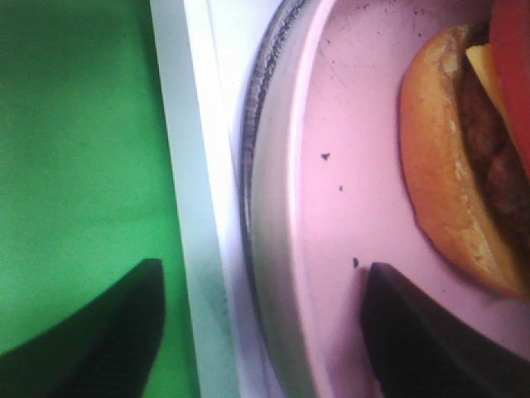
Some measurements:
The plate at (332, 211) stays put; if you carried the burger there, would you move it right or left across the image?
left
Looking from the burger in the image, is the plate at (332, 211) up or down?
down
